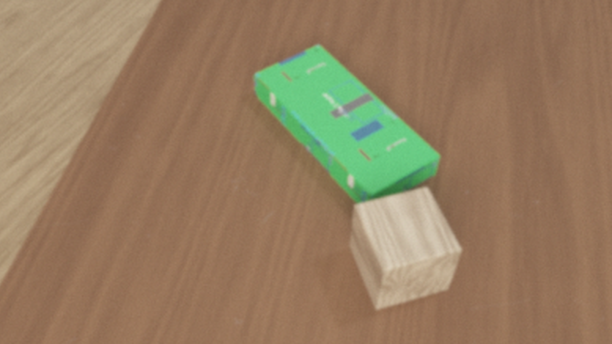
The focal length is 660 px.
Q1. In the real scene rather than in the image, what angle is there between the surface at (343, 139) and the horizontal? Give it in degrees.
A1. 0 degrees

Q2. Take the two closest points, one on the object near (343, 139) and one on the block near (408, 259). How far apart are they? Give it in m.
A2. 0.017 m

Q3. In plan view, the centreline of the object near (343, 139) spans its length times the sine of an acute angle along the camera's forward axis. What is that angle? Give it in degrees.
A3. 55 degrees

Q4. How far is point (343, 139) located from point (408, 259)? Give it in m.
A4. 0.102 m

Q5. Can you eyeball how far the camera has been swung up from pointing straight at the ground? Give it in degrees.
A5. 39 degrees

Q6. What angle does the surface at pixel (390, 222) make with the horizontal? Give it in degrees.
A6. 0 degrees

